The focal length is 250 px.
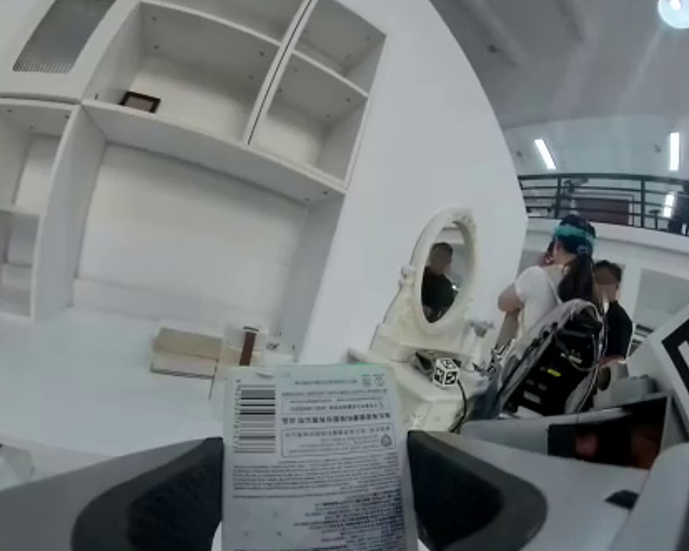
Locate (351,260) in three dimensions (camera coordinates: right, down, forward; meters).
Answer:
(0.031, -0.061, 1.027)

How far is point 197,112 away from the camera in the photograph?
64.2cm

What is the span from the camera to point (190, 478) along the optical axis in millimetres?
46

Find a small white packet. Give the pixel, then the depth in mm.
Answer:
(320, 515), 59 mm

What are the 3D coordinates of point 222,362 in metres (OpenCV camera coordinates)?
(-0.173, 0.120, 0.314)

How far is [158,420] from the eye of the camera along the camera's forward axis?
0.837 feet

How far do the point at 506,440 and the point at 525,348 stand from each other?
937 millimetres

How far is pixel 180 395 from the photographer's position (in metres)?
0.336

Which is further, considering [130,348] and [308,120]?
[308,120]

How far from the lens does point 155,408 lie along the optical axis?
275mm

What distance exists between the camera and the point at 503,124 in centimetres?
387.8

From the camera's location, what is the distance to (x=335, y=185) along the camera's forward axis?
2.214 ft

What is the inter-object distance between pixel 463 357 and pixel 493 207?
1.020m

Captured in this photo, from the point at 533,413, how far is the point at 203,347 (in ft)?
3.509

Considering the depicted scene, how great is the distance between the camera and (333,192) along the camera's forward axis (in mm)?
703

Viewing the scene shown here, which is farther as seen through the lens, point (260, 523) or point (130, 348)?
point (130, 348)

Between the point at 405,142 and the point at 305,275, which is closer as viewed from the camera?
the point at 305,275

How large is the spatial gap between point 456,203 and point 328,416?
1508 mm
